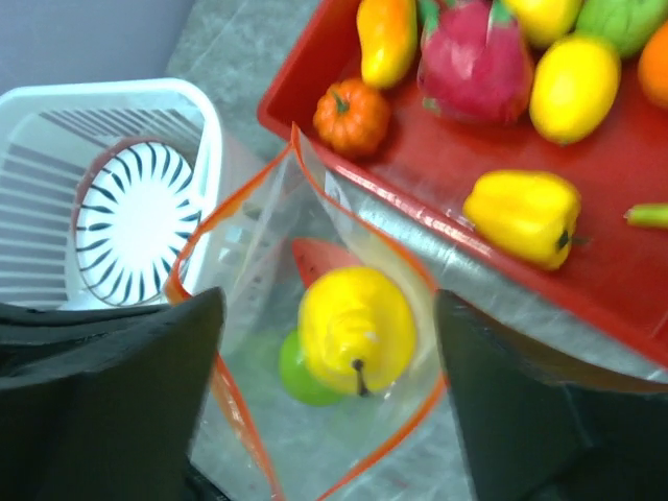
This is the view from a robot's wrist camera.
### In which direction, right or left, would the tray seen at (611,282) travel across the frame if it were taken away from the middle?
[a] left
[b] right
b

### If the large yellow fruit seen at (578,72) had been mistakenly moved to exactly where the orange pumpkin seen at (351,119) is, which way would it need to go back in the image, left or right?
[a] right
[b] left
a

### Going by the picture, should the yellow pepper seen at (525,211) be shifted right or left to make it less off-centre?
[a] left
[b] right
a

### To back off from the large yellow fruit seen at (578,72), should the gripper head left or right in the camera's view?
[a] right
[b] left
b

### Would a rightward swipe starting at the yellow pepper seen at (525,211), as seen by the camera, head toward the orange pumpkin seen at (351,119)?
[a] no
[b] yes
a

